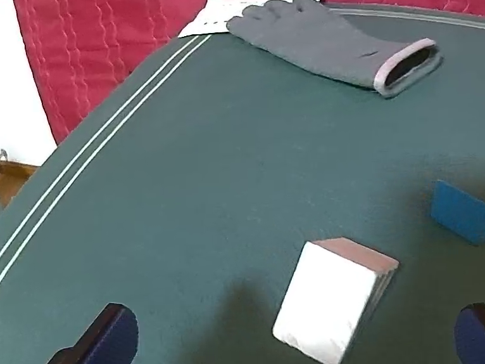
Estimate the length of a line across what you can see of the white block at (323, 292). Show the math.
True size ~ 3.1 cm
Opposite edges: (291, 275), (365, 315)
Apparent size = sqrt((365 - 291)**2 + (315 - 275)**2) = 84 px
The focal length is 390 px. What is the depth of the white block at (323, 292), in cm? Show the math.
Distance = focal length * true size / apparent size = 390 * 3.1 / 84 = 14.4 cm
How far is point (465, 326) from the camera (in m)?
0.096
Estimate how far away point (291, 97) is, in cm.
27.4
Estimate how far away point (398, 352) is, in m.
0.137
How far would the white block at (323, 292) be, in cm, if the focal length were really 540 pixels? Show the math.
Distance = focal length * true size / apparent size = 540 * 3.1 / 84 = 19.9 cm
